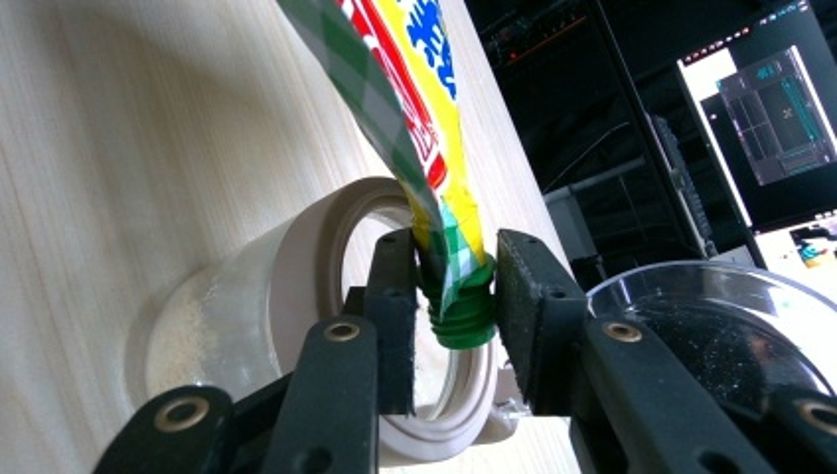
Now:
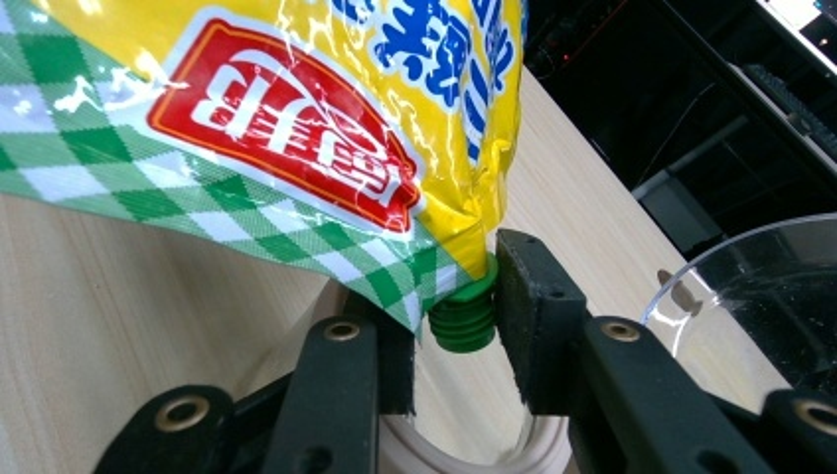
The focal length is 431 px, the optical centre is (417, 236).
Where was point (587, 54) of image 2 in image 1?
[532, 59]
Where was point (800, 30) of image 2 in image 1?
[700, 101]
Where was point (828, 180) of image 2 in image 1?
[685, 231]
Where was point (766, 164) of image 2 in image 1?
[645, 205]
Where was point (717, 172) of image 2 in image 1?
[607, 201]
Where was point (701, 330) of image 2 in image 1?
hidden
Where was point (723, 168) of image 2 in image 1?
[612, 199]
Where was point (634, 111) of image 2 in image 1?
[557, 126]
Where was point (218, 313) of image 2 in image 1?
[139, 219]
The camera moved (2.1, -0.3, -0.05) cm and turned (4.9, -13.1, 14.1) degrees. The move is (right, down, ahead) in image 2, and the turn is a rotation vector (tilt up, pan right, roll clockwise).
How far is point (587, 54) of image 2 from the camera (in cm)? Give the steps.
Match in image 1: (532, 59)
Lens distortion: small
Without the rotation = (532, 59) rotated by (-4.9, 13.1, -14.1) degrees = (593, 53)
Shift in x = 593 - 587 = 6 px, too small to triangulate
Estimated depth ≈ 181.5 cm
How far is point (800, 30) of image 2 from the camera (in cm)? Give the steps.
Match in image 1: (700, 101)
Lens distortion: small
Without the rotation = (700, 101) rotated by (-4.9, 13.1, -14.1) degrees = (807, 31)
Shift in x = 807 - 800 = 7 px, too small to triangulate
Estimated depth ≈ 126.3 cm
